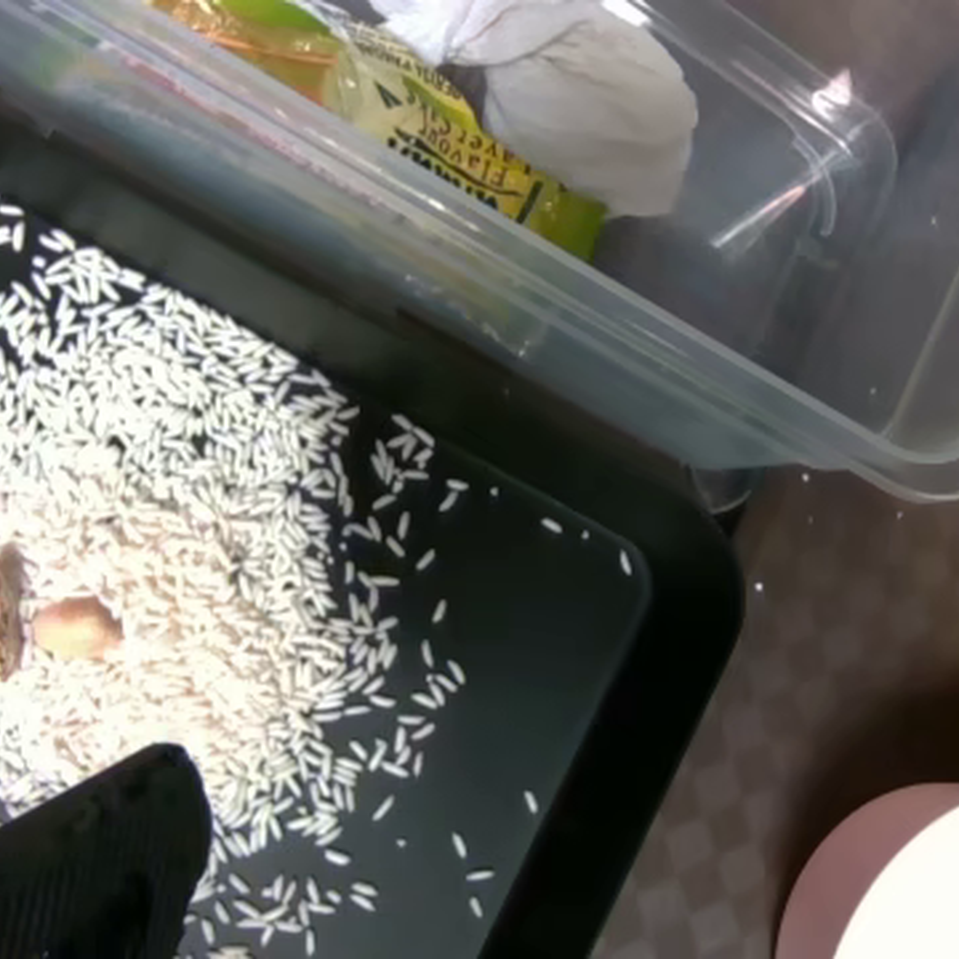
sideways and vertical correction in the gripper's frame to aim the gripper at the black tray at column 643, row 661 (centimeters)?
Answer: You'd move 1 cm right and 8 cm down.
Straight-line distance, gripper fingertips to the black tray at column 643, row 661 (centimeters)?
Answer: 14 cm away.
